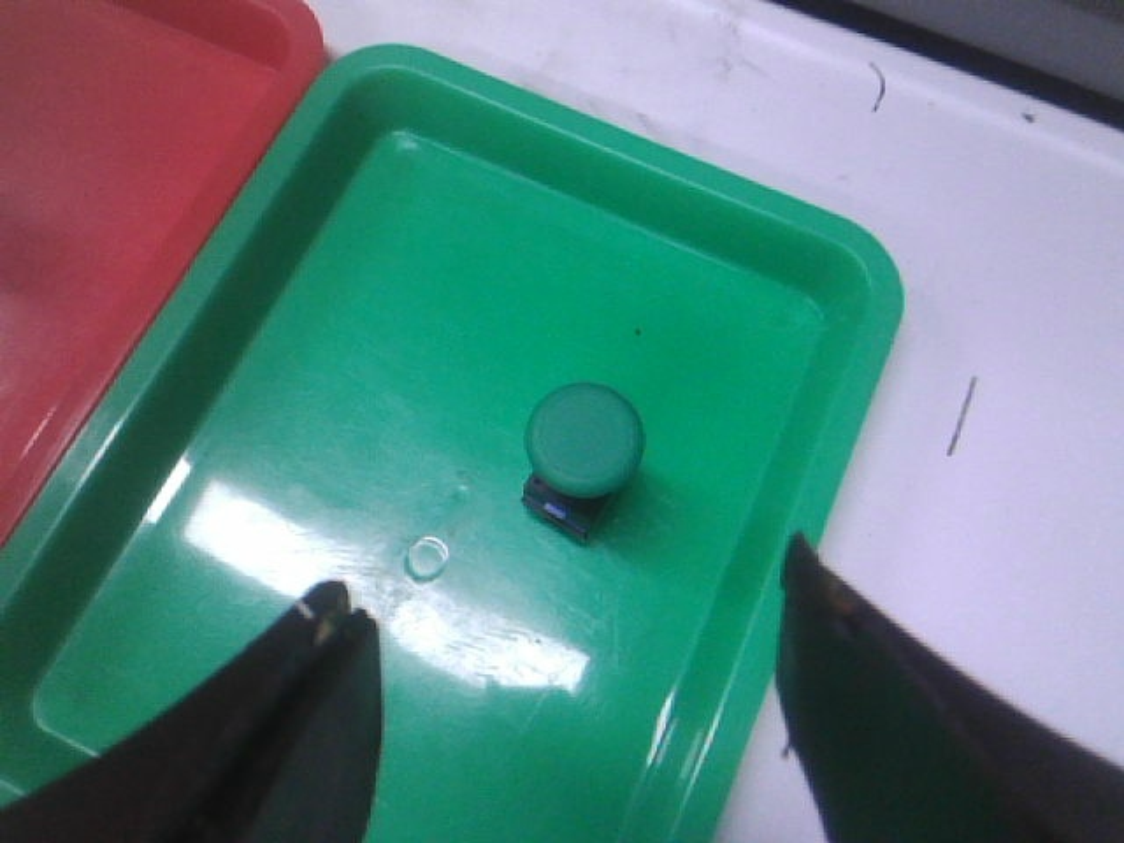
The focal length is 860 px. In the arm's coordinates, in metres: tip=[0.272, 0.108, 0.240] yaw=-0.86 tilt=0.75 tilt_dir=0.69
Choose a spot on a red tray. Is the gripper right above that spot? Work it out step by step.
Red tray: at (143, 106)
Going straight down, the gripper lands at: (569, 716)
Gap right in the picture ≈ -0.186 m
Gap up in the picture ≈ 0.259 m
Picture right, in the arm's axes = (cos(yaw), sin(yaw)) = (cos(-0.86), sin(-0.86)) = (0.652, -0.758)
Picture up, in the arm's axes = (-sin(yaw), cos(yaw)) = (0.758, 0.652)
Move = gap right × picture right + gap up × picture up = -0.186 × (0.652, -0.758) + 0.259 × (0.758, 0.652) = (0.075, 0.310) m
New position = tip + move = (0.272, 0.108) + (0.075, 0.310) = (0.347, 0.418) m
Length of the move = √(0.075² + 0.310²) = 0.319 m
Lined up (within 0.02 m)? 0.319 ≥ 0.02, so no
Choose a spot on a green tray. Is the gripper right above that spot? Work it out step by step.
Green tray: at (450, 246)
Going straight down, the gripper lands at: (569, 716)
Gap right in the picture ≈ -0.048 m
Gap up in the picture ≈ 0.191 m
Picture right, in the arm's axes = (cos(yaw), sin(yaw)) = (cos(-0.86), sin(-0.86)) = (0.652, -0.758)
Picture up, in the arm's axes = (-sin(yaw), cos(yaw)) = (0.758, 0.652)
Move = gap right × picture right + gap up × picture up = -0.048 × (0.652, -0.758) + 0.191 × (0.758, 0.652) = (0.113, 0.161) m
New position = tip + move = (0.272, 0.108) + (0.113, 0.161) = (0.385, 0.269) m
Length of the move = √(0.113² + 0.161²) = 0.197 m
Lined up (within 0.02 m)? 0.197 ≥ 0.02, so no
